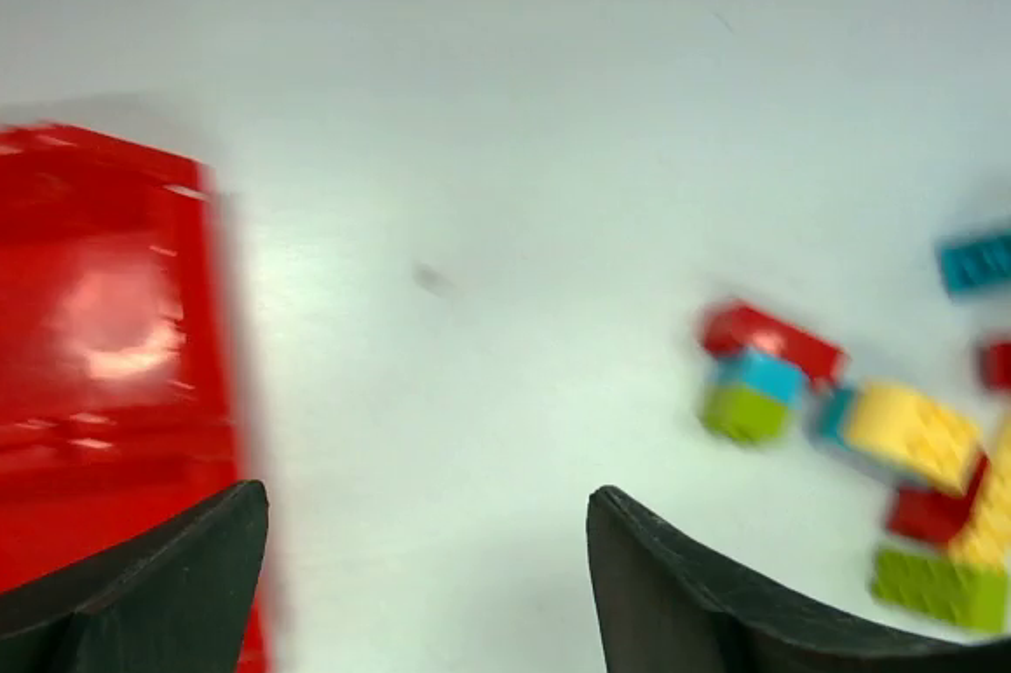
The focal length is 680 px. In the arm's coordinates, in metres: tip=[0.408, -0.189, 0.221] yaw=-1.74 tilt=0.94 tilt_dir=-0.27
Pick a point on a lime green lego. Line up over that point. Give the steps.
Lime green lego: pixel (959, 593)
Spot straight below the gripper: (382, 473)
Error right in the picture ≈ 0.268 m
Error up in the picture ≈ -0.056 m
Picture right, in the arm's axes = (cos(yaw), sin(yaw)) = (cos(-1.74), sin(-1.74)) = (-0.168, -0.986)
Picture up, in the arm's axes = (-sin(yaw), cos(yaw)) = (0.986, -0.168)
Move = error right × picture right + error up × picture up = 0.268 × (-0.168, -0.986) + (-0.056) × (0.986, -0.168) = (-0.100, -0.255) m
Target = tip + move = (0.408, -0.189) + (-0.100, -0.255) = (0.308, -0.444) m
Distance to move = √((-0.100)² + (-0.255)²) = 0.274 m
Lined up before moving (within 0.02 m)? 0.274 ≥ 0.02, so no
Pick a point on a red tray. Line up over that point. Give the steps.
Red tray: pixel (9, 452)
Spot straight below the gripper: (382, 473)
Error right in the picture ≈ -0.144 m
Error up in the picture ≈ 0.010 m
Picture right, in the arm's axes = (cos(yaw), sin(yaw)) = (cos(-1.74), sin(-1.74)) = (-0.168, -0.986)
Picture up, in the arm's axes = (-sin(yaw), cos(yaw)) = (0.986, -0.168)
Move = error right × picture right + error up × picture up = -0.144 × (-0.168, -0.986) + 0.010 × (0.986, -0.168) = (0.034, 0.140) m
Target = tip + move = (0.408, -0.189) + (0.034, 0.140) = (0.442, -0.049) m
Distance to move = √(0.034² + 0.140²) = 0.144 m
Lined up before moving (within 0.02 m)? 0.144 ≥ 0.02, so no
